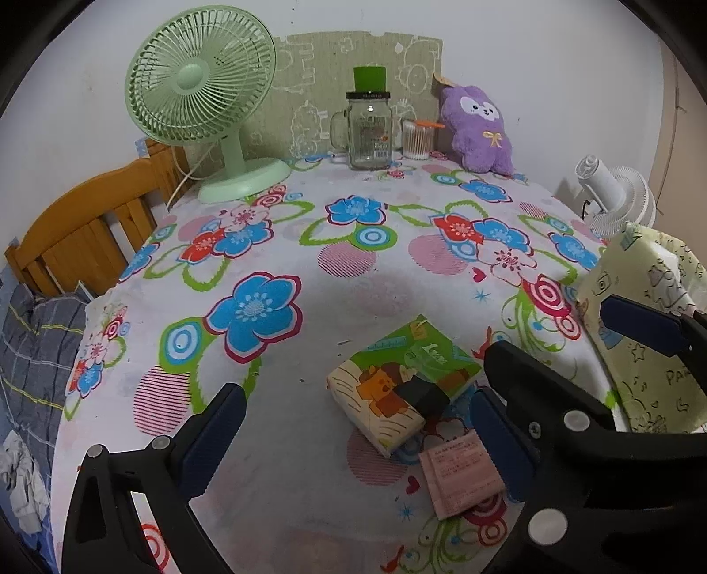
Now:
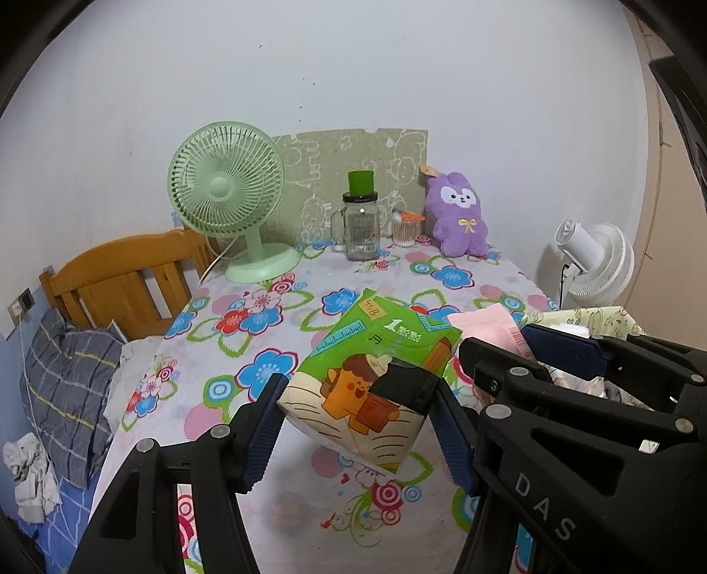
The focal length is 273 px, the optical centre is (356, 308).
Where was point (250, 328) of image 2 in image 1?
[228, 250]
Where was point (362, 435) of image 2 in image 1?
moved
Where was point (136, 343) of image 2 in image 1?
[99, 299]
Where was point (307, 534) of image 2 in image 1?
out of view
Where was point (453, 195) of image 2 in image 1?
[475, 106]
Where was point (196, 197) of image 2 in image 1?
[160, 94]
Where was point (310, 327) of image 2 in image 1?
[314, 241]
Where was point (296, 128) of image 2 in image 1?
[286, 30]
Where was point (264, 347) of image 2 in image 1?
[248, 272]
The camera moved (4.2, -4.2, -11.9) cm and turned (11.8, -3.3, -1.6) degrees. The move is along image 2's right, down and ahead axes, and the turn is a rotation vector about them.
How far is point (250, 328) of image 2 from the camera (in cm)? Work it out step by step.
In image 1: (228, 250)
Lens distortion: too large to triangulate
Depth by eye ≈ 40.6 cm
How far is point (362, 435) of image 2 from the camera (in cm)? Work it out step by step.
In image 1: it moved, so can't triangulate
Depth by eye ≈ 8.7 cm
